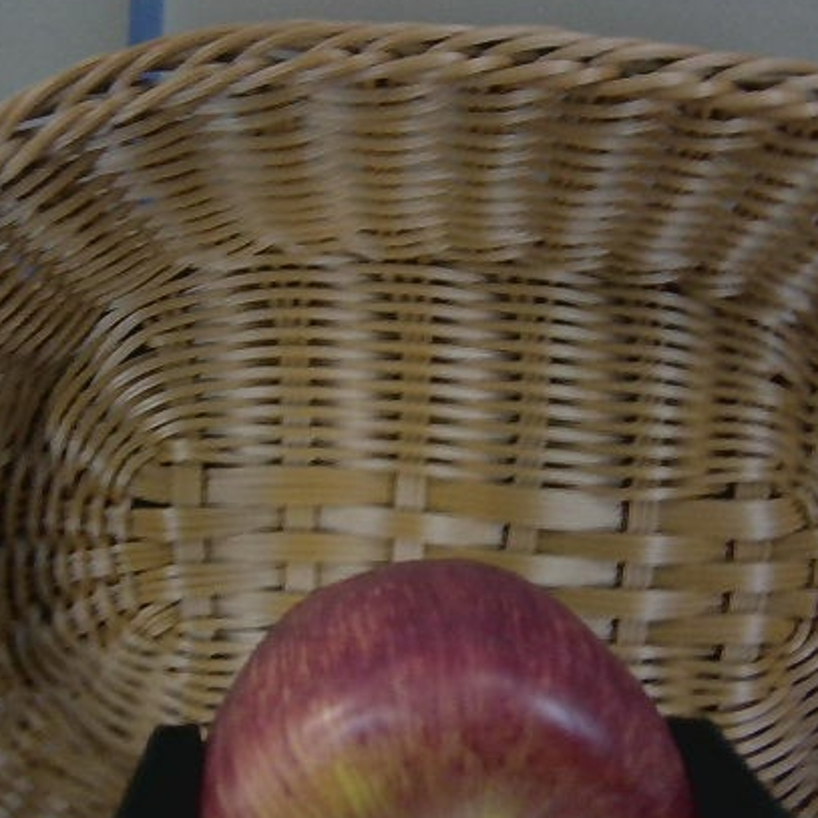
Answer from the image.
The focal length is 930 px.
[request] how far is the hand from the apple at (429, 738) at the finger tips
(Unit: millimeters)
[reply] 37
